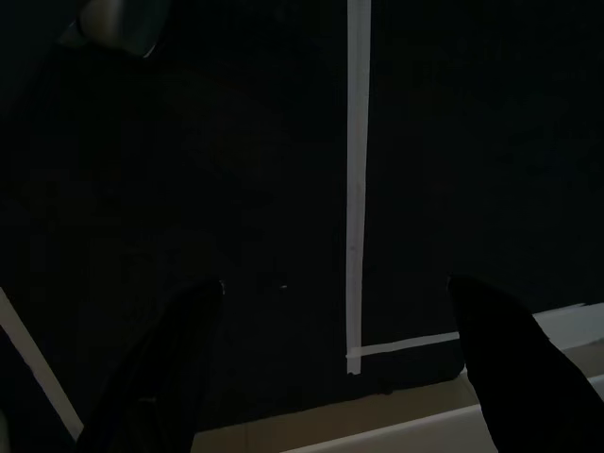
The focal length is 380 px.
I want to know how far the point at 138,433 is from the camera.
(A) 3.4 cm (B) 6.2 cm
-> (B) 6.2 cm
